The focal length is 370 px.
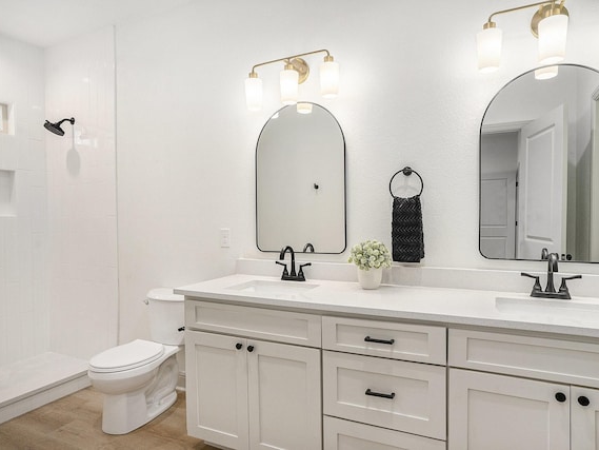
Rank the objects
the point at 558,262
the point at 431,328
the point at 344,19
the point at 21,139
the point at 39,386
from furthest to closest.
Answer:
the point at 21,139 > the point at 39,386 > the point at 344,19 > the point at 558,262 > the point at 431,328

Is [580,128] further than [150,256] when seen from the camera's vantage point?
No

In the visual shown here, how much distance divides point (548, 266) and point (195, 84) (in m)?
2.36

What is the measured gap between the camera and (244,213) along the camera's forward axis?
96.7 inches

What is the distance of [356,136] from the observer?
6.93 ft

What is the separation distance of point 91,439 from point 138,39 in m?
2.68

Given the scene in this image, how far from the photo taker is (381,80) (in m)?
2.03

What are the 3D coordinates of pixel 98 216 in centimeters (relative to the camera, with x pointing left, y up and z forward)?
(159, 7, 304)

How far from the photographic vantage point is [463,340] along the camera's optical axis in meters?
1.36

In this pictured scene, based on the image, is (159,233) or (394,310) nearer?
(394,310)

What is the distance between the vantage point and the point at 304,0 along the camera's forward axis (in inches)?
87.4

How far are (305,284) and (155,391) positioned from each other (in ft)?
4.18

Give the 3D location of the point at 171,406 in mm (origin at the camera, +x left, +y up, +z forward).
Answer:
(844, -1194, 2505)

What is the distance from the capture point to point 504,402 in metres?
1.30

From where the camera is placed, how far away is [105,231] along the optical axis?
300cm

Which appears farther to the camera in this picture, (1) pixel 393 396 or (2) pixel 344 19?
(2) pixel 344 19

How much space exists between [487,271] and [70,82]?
11.2 ft

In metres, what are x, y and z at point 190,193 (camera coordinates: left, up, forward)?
(0.76, 0.22, 2.64)

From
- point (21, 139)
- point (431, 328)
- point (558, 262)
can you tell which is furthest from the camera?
point (21, 139)

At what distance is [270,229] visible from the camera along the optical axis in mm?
2364

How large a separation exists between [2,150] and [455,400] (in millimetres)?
3559

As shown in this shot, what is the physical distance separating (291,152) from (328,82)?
48 cm

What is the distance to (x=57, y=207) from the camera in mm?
3280
